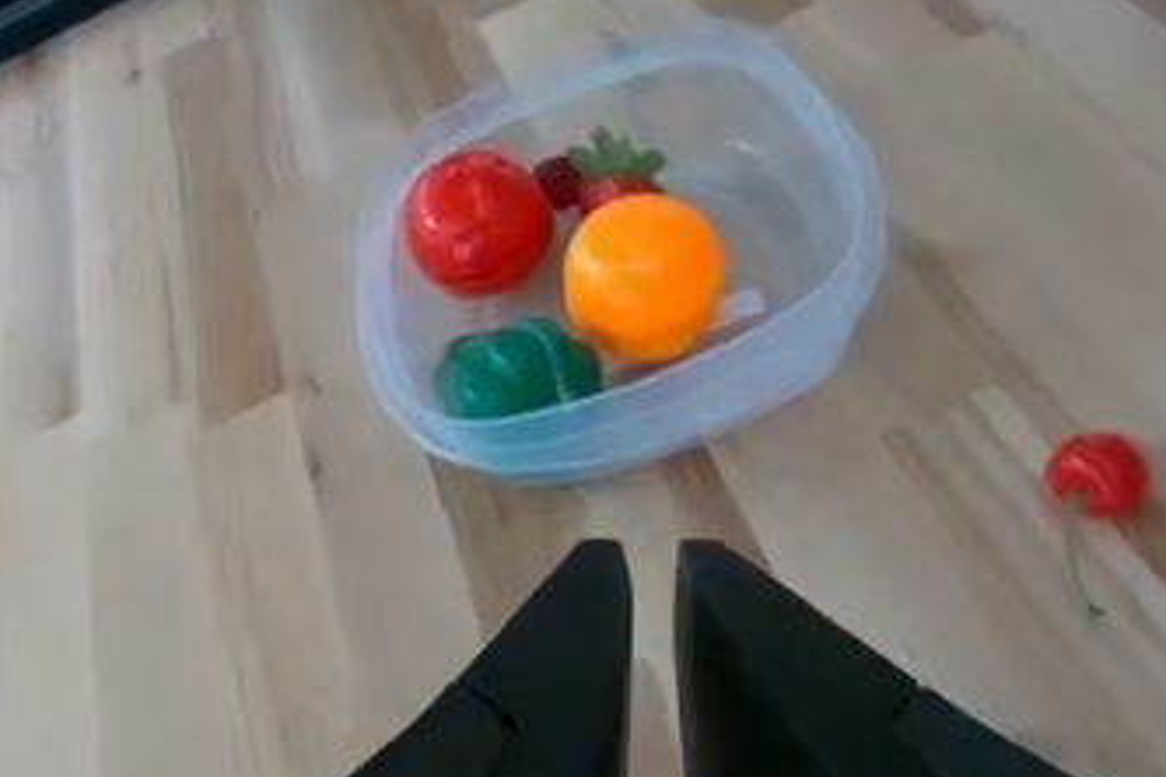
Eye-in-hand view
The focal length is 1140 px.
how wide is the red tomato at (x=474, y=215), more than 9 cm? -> no
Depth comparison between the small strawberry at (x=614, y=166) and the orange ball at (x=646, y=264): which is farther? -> The small strawberry, I'd say.
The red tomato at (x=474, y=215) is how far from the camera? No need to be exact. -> The red tomato at (x=474, y=215) sits about 40 cm away.
